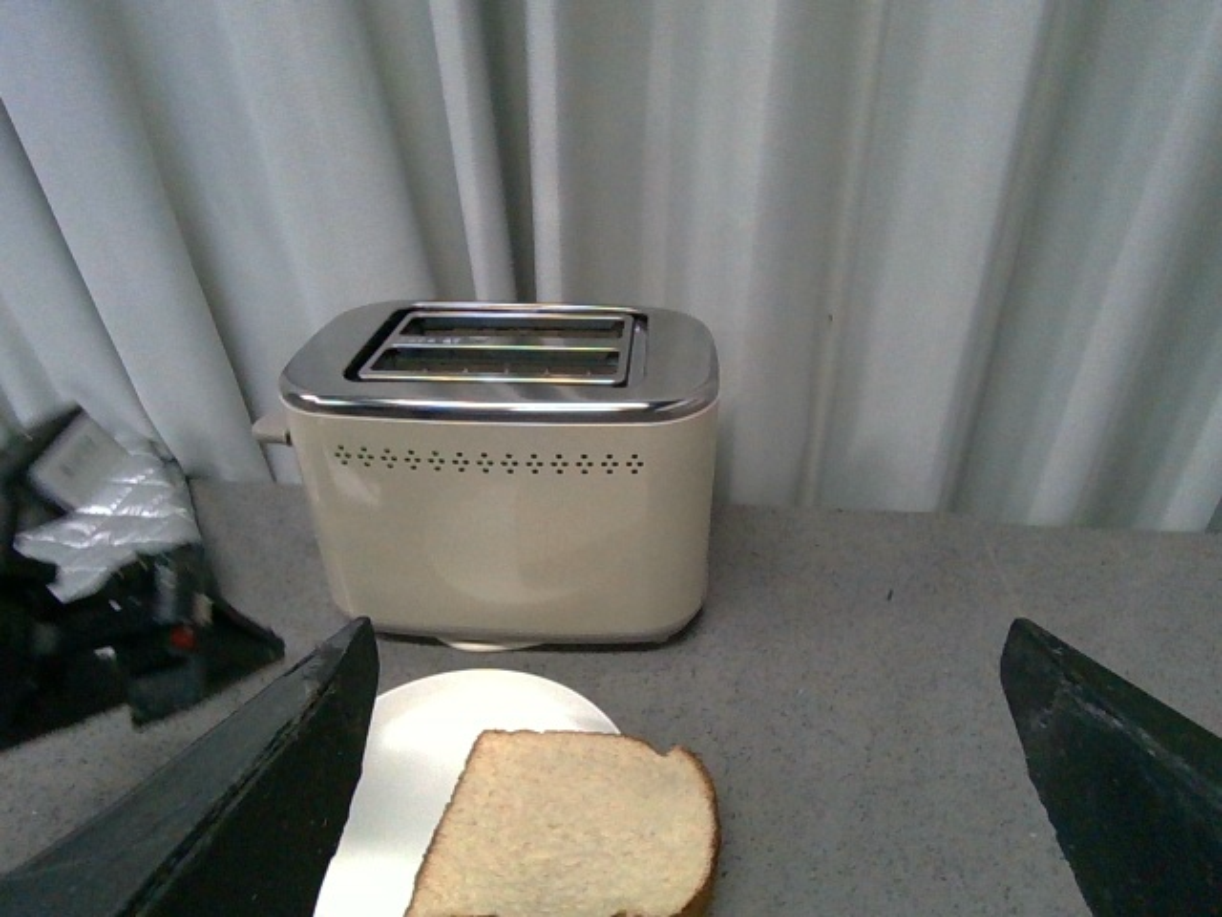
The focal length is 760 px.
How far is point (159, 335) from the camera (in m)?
0.595
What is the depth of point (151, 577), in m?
0.300
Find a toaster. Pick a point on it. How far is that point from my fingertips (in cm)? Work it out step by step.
Where the fingertips would meet: at (671, 638), depth ≈ 10.0 cm
Toaster: at (506, 459), depth ≈ 40.8 cm
Forward = object depth - fingertip depth = 40.8 - 10.0 = 30.8 cm
Right of the fingertips ≈ -6.4 cm
Down from the fingertips ≈ -2.7 cm
Total distance = √(forward² + right² + down²) = √(30.8² + (-6.4)² + (-2.7)²) = 31.6 cm
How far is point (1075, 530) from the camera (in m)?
0.610
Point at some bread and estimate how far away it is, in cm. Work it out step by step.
Location: (562, 822)
Edges: (440, 824), (716, 824)
Apparent span = 716 - 440 = 276 px
Real span ≈ 13.5 cm
Depth = focal length × real span / apparent span = 760 × 13.5 / 276 = 37.2 cm
